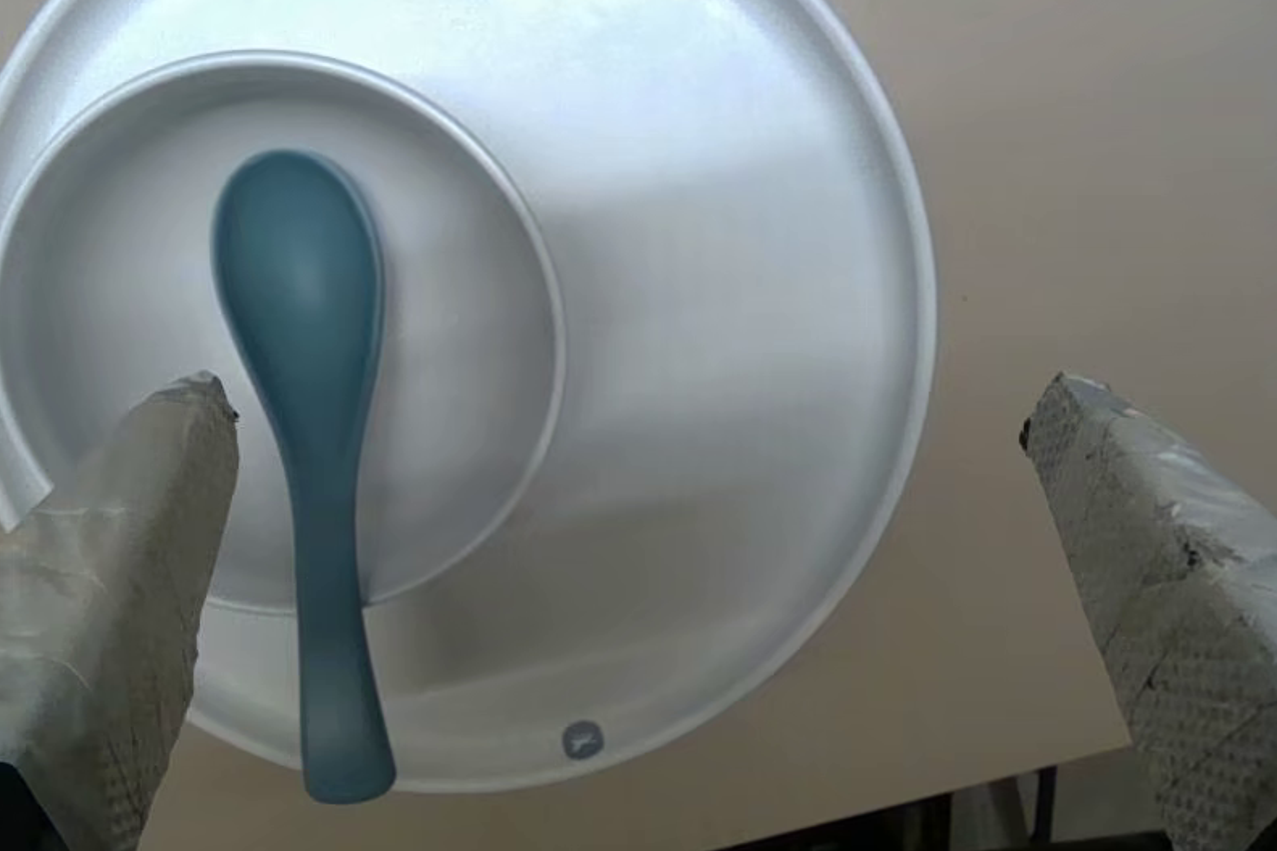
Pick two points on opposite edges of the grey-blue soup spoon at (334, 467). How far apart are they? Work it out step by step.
Real size ≈ 14.5 cm
Endpoints: (277, 150), (391, 784)
Size in pixels = √((391 − 277)² + (784 − 150)²) = 644 px
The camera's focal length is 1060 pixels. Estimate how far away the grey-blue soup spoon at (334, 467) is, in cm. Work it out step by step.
Depth = focal length × real size / size in pixels = 1060 × 14.5 / 644 = 23.9 cm
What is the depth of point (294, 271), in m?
0.247
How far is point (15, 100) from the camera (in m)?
0.248
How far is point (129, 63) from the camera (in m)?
0.254
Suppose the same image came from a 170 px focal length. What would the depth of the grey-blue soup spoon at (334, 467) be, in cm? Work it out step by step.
Depth = focal length × real size / size in pixels = 170 × 14.5 / 644 = 3.8 cm
